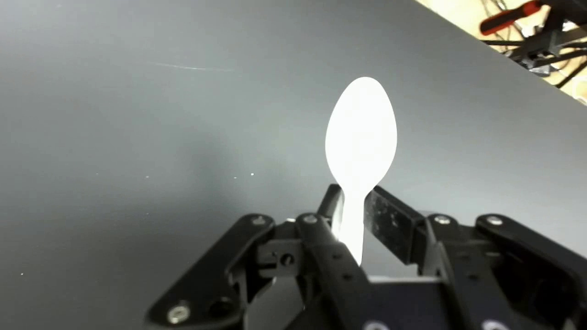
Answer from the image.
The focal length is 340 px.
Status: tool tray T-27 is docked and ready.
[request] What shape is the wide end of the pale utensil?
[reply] It is oval, narrowing to a rounded tip.
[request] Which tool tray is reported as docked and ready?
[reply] T-27
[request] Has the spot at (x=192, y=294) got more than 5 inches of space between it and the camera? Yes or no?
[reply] no
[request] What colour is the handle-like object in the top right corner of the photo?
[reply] It is red.
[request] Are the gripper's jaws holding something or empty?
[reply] Holding something
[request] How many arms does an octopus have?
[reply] Eight
